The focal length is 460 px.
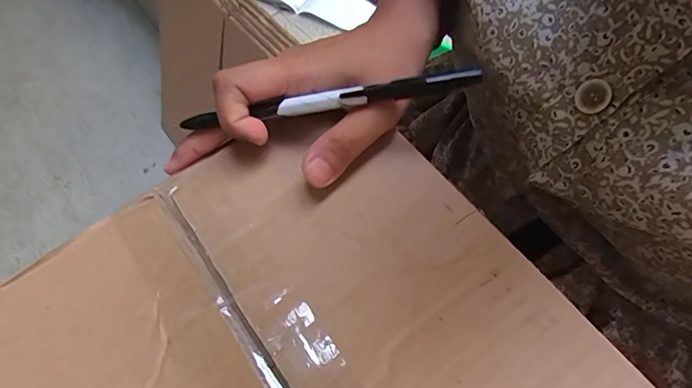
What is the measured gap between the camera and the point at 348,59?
230mm

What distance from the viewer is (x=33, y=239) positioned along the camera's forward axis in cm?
90.1

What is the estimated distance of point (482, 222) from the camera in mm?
218

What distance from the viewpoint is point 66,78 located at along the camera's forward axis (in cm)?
109.7

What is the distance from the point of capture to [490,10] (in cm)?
22.2

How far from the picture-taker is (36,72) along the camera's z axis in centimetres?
111.2

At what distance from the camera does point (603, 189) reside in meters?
0.204

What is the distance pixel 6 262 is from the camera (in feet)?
2.891

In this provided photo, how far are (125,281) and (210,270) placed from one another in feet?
0.135

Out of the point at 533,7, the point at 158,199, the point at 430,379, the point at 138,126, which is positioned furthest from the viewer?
the point at 138,126

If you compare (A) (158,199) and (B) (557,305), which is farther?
(A) (158,199)

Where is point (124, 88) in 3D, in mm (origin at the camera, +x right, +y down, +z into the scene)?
(-526, -250, 1100)

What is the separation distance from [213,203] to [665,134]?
206mm

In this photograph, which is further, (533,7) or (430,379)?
(533,7)

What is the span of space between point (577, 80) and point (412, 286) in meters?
0.120

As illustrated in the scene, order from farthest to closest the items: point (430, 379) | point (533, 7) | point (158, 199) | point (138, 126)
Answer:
point (138, 126)
point (158, 199)
point (533, 7)
point (430, 379)

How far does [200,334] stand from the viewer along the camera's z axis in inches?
8.03

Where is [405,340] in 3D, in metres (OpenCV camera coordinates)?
(0.025, 0.062, 0.195)

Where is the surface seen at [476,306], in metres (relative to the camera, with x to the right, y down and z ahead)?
(0.057, 0.049, 0.200)

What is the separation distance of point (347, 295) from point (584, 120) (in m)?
0.133

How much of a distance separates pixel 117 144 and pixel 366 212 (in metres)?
0.950

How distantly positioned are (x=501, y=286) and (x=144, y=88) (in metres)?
1.095
